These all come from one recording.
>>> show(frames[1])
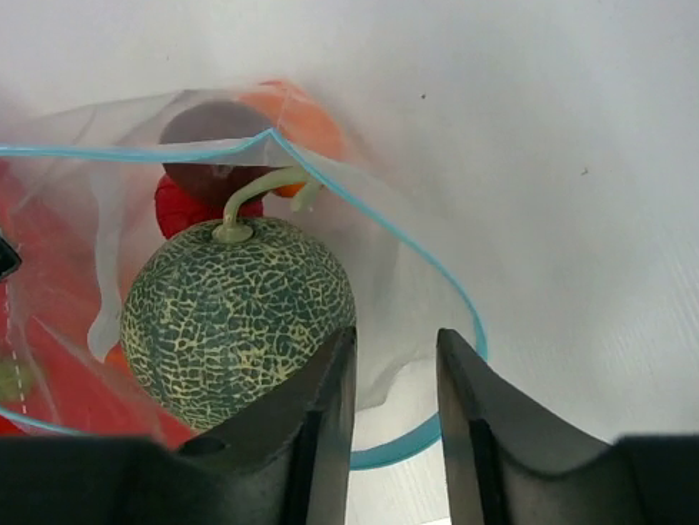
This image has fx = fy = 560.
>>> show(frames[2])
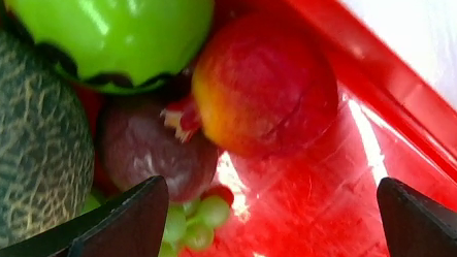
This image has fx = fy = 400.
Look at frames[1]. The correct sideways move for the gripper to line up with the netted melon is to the left.
